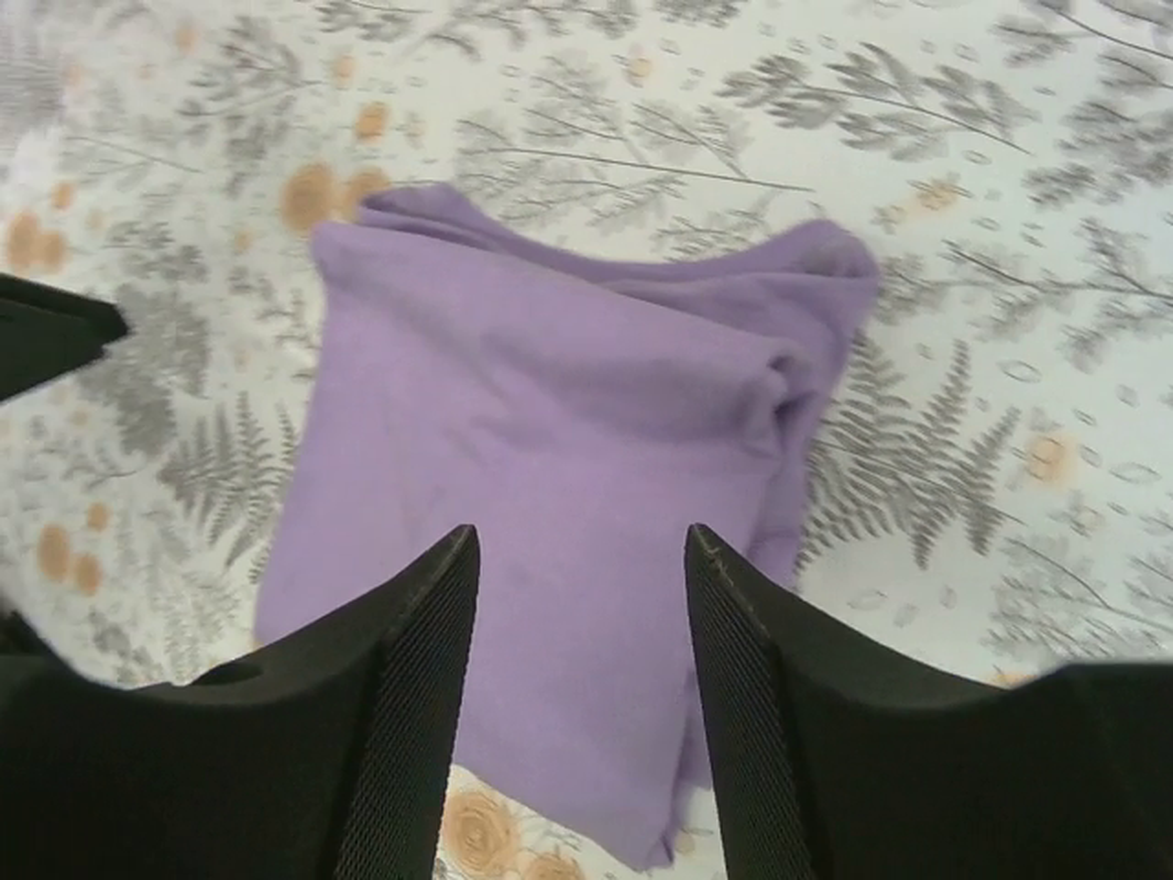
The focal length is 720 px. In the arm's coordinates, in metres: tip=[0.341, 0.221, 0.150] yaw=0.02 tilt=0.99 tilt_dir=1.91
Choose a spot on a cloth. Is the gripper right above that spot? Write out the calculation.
Cloth: pixel (572, 404)
Where the gripper would land: (719, 518)
Error right in the image ≈ -0.053 m
Error up in the image ≈ 0.041 m
Image right, in the arm's axes = (cos(yaw), sin(yaw)) = (cos(0.02), sin(0.02)) = (1.000, 0.020)
Image up, in the arm's axes = (-sin(yaw), cos(yaw)) = (-0.020, 1.000)
Move = error right * image right + error up * image up = -0.053 * (1.000, 0.020) + 0.041 * (-0.020, 1.000) = (-0.054, 0.040) m
New position = tip + move = (0.341, 0.221) + (-0.054, 0.040) = (0.287, 0.261) m
Distance to move = sqrt((-0.054)^2 + 0.040^2) = 0.067 m
Lined up (within 0.02 m)? 0.067 >= 0.02, so no
